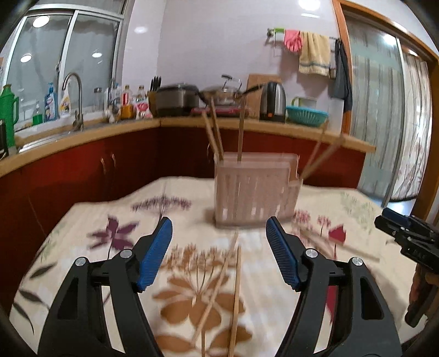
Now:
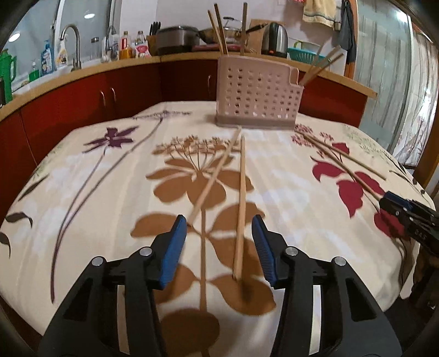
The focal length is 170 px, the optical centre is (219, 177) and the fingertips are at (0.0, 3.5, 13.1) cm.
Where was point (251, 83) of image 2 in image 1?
[248, 188]
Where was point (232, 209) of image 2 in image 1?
[226, 332]
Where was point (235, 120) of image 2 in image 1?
[233, 224]
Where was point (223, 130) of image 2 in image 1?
[221, 234]
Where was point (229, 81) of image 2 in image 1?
[226, 189]
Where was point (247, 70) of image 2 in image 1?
[245, 175]
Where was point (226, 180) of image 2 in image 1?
[222, 301]
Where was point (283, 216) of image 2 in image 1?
[267, 335]
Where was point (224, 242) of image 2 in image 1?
out of view
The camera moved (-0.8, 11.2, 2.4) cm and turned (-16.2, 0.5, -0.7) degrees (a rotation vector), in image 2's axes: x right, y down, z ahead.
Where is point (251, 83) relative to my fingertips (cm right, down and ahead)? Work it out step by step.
Same point in image 1: (248, 188)
Lens distortion: too large to triangulate
Depth: about 27.8 cm
Right of the camera: about 5.8 cm
Down from the camera: about -17.5 cm
From the fingertips = (right, down, depth) - fingertips = (5.8, -17.5, 27.8) - (0.0, 3.5, 13.1) = (5.8, -21.0, 14.7) cm
Between the fingers? no
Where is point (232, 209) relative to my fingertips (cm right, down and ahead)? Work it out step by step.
Same point in image 1: (226, 332)
Lens distortion: too large to triangulate
Depth: about 16.9 cm
Right of the camera = (x - centre x) * depth / focal length = (232 - 219) * 16.9 / 170 = 1.3 cm
Down from the camera = (y - centre y) * depth / focal length = (209 - 177) * 16.9 / 170 = 3.2 cm
From the fingertips = (right, down, depth) - fingertips = (1.3, 3.2, 16.9) - (0.0, 3.5, 13.1) = (1.3, -0.3, 3.8) cm
Between the fingers? no
